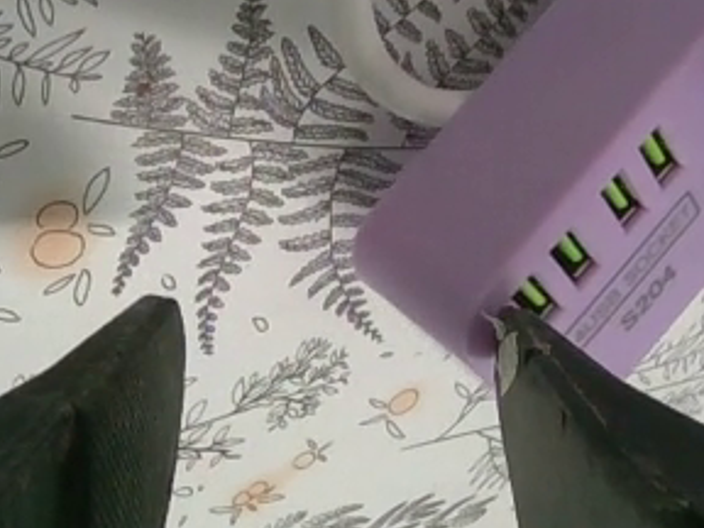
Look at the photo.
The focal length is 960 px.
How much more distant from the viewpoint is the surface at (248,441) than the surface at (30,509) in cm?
13.6
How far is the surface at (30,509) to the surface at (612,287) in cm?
11.1
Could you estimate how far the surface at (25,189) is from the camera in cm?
14.9
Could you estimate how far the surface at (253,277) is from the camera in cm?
18.6
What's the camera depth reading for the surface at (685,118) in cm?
15.4
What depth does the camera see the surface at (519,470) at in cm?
13.1
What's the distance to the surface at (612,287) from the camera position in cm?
16.4
